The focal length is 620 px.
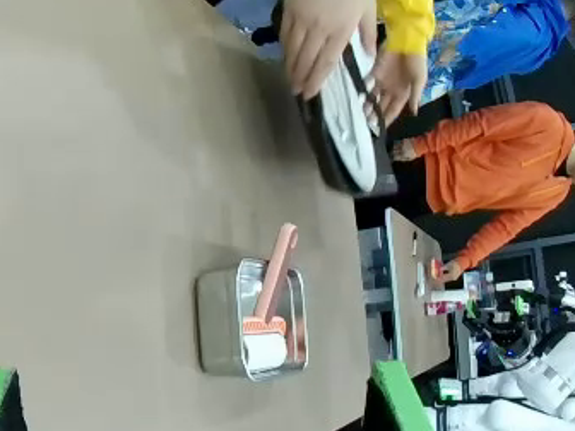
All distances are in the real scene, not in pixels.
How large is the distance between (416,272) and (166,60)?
1.937 metres

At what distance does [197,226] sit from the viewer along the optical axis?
0.656 metres

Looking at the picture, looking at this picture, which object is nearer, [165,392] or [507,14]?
[165,392]

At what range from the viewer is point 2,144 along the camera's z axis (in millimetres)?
410

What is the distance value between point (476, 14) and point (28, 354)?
213.2 cm

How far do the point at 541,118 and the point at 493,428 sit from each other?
3.638 ft

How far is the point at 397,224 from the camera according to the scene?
225.4cm

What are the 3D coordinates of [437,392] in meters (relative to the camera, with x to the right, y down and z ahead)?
(0.680, 0.776, 2.640)

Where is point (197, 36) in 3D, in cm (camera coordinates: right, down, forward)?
(-10.7, -22.1, 73.8)

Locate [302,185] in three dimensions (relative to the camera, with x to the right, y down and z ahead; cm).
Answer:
(2.4, -4.7, 99.0)

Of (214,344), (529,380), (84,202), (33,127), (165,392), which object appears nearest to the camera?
(33,127)

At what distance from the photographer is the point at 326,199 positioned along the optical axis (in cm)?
110.4

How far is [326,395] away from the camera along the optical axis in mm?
956

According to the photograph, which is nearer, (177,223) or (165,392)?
(165,392)

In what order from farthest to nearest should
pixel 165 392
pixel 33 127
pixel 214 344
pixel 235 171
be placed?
1. pixel 235 171
2. pixel 214 344
3. pixel 165 392
4. pixel 33 127

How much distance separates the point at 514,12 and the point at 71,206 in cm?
196.6

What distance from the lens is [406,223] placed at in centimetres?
238.9

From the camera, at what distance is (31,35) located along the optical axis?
45.6cm

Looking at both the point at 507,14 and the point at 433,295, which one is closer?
the point at 507,14

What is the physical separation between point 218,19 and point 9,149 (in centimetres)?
45.8

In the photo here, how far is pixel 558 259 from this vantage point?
4.071m

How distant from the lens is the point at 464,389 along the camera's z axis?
2.803m

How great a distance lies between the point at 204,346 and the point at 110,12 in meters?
0.344
